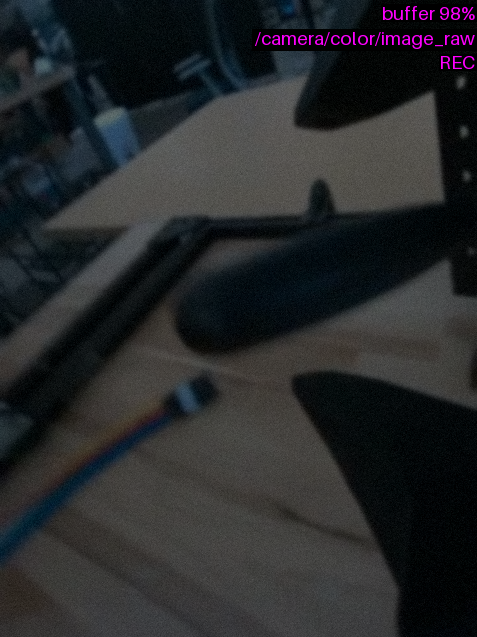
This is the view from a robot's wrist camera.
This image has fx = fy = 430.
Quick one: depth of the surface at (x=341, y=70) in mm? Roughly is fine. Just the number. 78
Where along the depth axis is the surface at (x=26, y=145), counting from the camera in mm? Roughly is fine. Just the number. 2525
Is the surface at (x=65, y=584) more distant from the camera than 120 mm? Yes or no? Yes.
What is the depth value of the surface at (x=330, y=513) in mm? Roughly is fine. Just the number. 236
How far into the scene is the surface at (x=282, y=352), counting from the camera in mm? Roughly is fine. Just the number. 338
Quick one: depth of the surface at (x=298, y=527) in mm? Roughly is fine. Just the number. 237
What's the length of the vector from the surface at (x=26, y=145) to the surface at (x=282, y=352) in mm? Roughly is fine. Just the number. 2774
